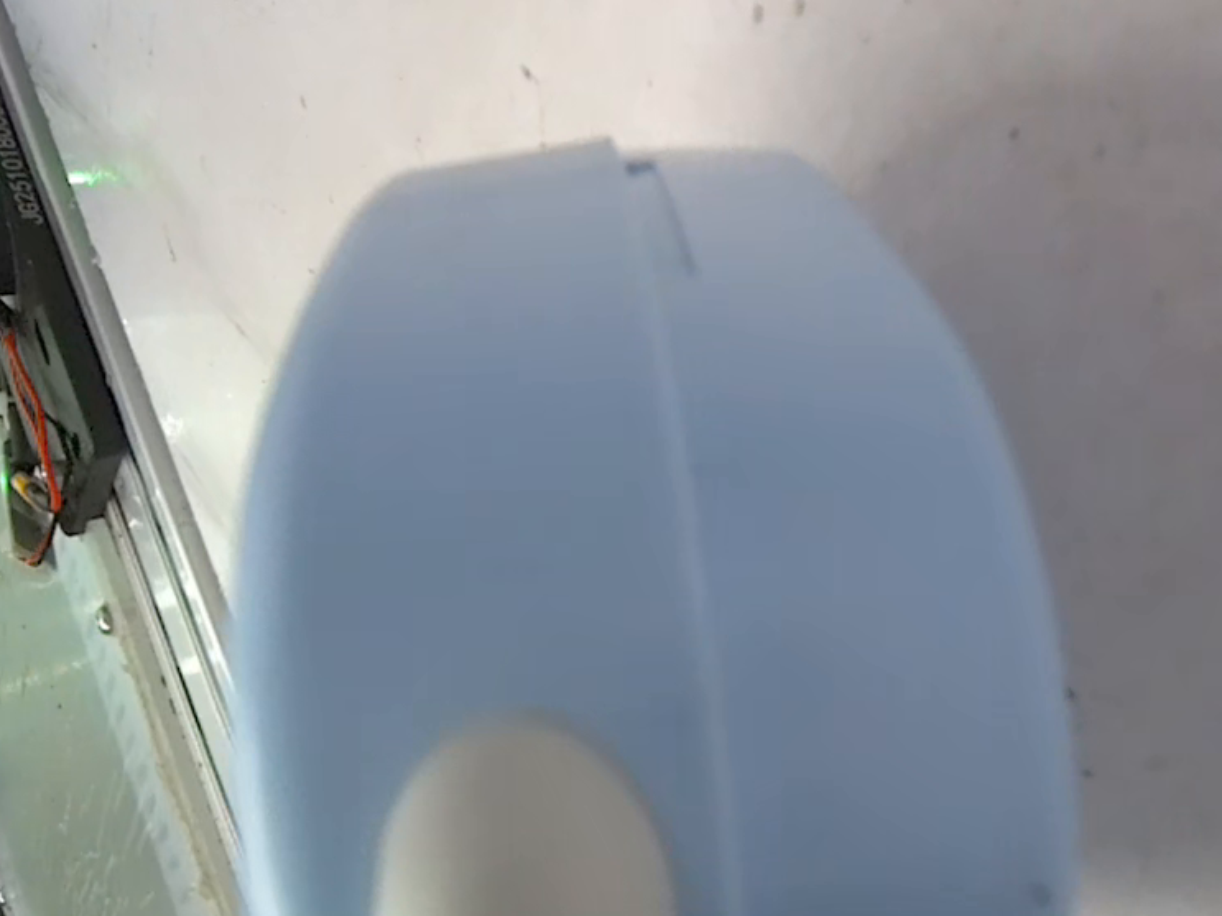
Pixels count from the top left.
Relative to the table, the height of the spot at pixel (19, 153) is 0.0 in.
